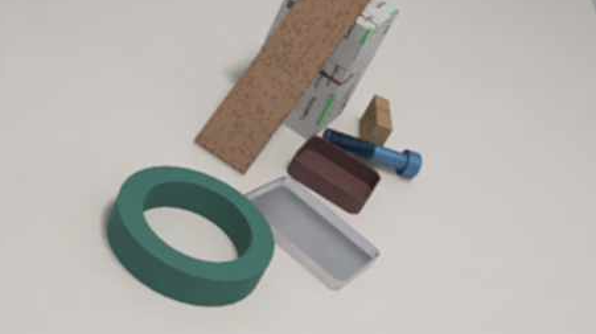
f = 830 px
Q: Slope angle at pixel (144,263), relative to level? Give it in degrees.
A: 90
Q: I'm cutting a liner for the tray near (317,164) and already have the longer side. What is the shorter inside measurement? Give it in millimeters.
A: 54
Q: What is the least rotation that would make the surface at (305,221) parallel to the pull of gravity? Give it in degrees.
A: 90
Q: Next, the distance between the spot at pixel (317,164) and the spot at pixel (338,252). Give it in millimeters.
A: 112
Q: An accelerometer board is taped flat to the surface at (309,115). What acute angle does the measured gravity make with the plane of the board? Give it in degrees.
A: 0
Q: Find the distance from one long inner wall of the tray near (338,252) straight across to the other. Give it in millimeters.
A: 63
